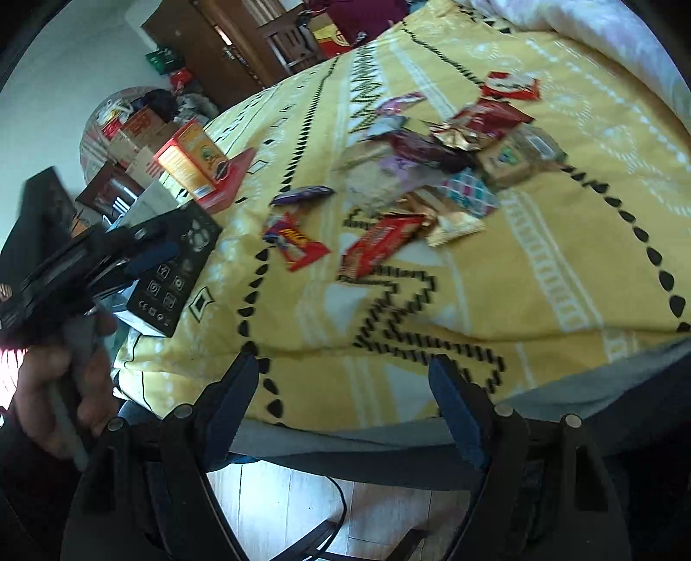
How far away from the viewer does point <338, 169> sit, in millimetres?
288 mm

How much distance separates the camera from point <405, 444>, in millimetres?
133 mm

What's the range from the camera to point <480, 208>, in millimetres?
170 mm

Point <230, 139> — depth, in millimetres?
642 mm

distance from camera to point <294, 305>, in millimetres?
190 mm

